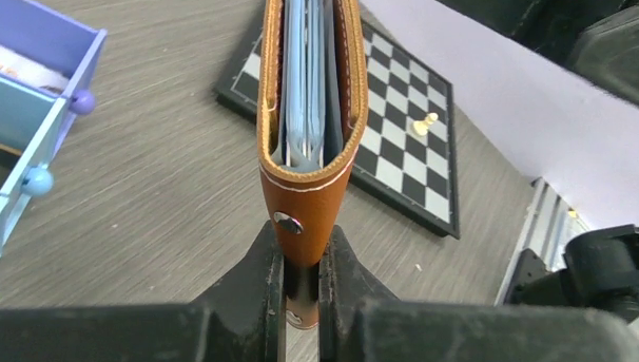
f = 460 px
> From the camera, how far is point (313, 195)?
around 0.083m
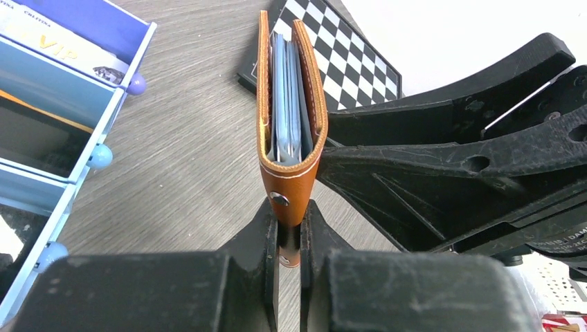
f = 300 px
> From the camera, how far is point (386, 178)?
around 0.143m
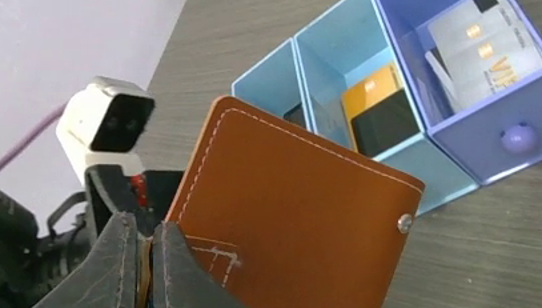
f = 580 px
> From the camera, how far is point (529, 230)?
around 0.387m
